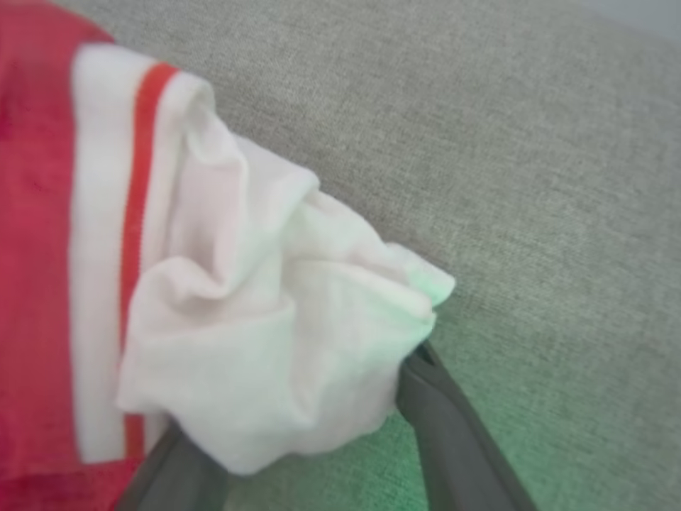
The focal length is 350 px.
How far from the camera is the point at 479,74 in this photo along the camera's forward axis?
128mm

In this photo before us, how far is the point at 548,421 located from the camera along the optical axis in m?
0.101

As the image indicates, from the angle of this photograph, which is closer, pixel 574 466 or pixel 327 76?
pixel 574 466

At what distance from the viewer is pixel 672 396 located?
0.104m

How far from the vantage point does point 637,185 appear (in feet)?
0.394

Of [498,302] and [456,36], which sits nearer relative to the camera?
[498,302]

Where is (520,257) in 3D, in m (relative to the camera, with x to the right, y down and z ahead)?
(0.054, 0.001, 0.111)

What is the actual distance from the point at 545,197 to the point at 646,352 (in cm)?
5.3

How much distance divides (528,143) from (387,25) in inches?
2.67

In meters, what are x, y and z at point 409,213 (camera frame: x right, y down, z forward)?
(0.021, -0.013, 0.113)

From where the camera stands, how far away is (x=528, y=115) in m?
0.125

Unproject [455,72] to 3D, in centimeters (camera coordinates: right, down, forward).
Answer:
(4.1, -6.5, 12.8)

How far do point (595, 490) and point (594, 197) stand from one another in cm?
8.6

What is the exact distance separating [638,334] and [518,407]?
0.043 meters

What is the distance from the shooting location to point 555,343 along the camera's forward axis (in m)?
0.105

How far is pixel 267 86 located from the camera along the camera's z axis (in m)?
0.122

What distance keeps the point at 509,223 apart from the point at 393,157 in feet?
0.138

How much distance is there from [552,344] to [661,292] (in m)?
0.040

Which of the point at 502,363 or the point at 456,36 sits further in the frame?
the point at 456,36

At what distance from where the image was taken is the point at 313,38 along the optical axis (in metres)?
0.129

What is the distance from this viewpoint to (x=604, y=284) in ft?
0.362
